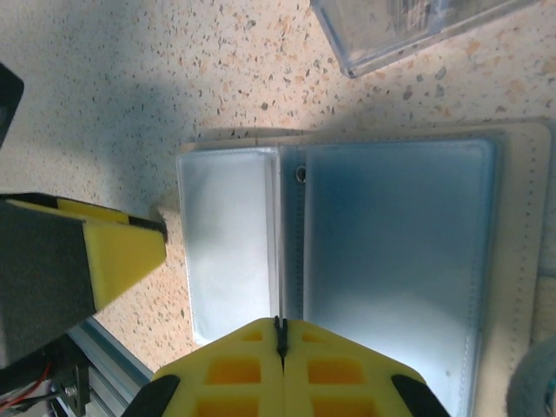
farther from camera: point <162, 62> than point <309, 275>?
Yes.
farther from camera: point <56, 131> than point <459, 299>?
Yes.
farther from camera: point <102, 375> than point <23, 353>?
Yes.
